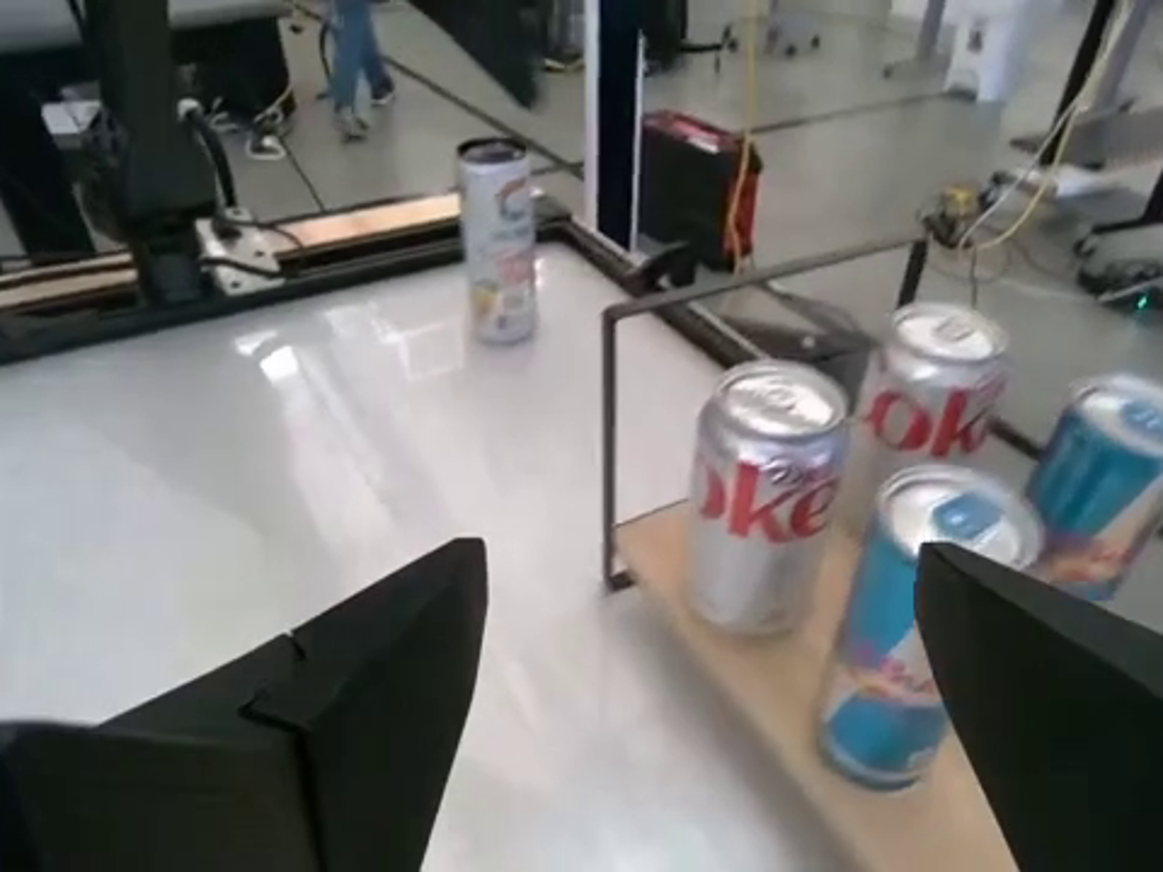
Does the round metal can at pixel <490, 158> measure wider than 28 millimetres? Yes
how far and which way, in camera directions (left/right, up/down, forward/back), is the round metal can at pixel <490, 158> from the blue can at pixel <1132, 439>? 302 millimetres left, then 217 millimetres up, then 302 millimetres forward
